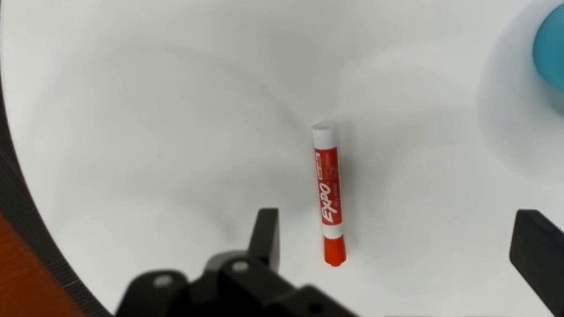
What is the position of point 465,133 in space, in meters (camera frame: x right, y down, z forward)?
(0.145, -0.020, 0.334)

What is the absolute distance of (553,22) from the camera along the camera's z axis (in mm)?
289

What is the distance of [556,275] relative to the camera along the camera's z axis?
0.123 meters

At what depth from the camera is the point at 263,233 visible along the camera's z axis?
136mm

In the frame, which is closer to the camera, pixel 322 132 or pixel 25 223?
pixel 322 132

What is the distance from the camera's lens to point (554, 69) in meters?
0.283

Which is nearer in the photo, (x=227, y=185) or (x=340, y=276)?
(x=227, y=185)

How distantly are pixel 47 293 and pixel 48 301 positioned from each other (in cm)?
2.8

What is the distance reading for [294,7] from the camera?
30.3 centimetres

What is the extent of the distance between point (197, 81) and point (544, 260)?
0.255 m

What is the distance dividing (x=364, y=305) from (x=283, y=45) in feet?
0.809

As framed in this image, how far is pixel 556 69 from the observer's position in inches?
10.96

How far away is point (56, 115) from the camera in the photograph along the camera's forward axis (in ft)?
1.081

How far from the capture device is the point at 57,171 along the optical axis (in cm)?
34.7

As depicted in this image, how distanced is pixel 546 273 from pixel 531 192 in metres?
0.256

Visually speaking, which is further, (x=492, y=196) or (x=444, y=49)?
(x=492, y=196)

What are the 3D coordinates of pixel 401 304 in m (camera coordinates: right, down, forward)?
(0.112, 0.138, 0.396)

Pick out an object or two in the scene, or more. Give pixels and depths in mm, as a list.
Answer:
- marker (330,190): 338 mm
